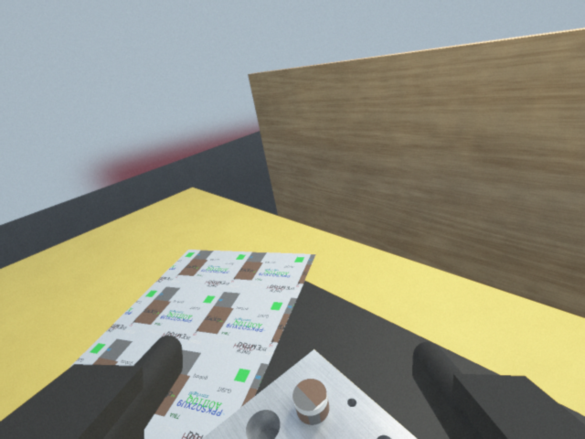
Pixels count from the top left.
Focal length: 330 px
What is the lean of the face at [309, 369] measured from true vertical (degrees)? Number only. 90
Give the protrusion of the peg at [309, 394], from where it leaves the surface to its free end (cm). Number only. 1.2
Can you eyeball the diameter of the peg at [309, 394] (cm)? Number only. 1.9
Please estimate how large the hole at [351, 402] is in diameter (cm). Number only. 0.5
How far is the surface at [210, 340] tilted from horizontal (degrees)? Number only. 0
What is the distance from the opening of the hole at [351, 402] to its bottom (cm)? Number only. 0.7
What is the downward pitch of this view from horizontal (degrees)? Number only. 27
